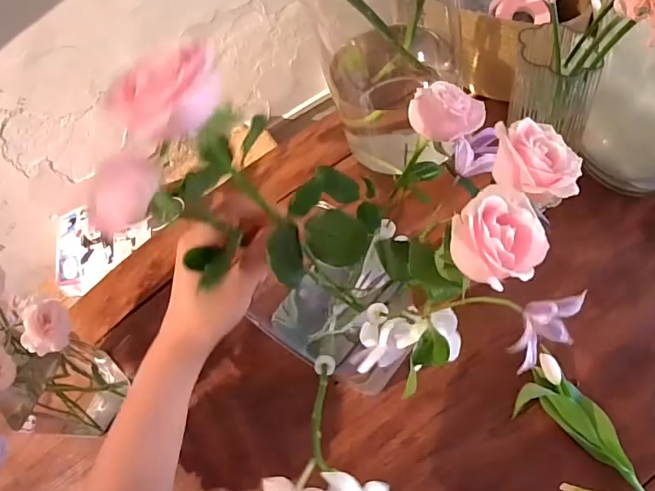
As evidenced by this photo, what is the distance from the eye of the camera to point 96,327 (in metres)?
0.84

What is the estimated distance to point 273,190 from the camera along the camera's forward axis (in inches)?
33.66

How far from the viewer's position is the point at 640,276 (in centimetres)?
63.3

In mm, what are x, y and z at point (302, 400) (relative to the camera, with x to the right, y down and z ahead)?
(-38, 216, 680)

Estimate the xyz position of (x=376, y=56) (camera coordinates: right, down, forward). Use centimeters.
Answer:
(7.3, -32.3, 80.1)

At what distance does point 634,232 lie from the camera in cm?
65.7

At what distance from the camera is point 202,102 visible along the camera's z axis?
0.710 feet

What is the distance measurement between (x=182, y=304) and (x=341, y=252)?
11.8cm

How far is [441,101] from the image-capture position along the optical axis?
0.34 m

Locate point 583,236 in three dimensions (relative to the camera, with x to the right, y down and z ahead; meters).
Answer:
(0.374, -0.025, 0.670)

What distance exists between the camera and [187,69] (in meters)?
0.20

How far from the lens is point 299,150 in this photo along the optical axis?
0.88 m

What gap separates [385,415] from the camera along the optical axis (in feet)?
2.08
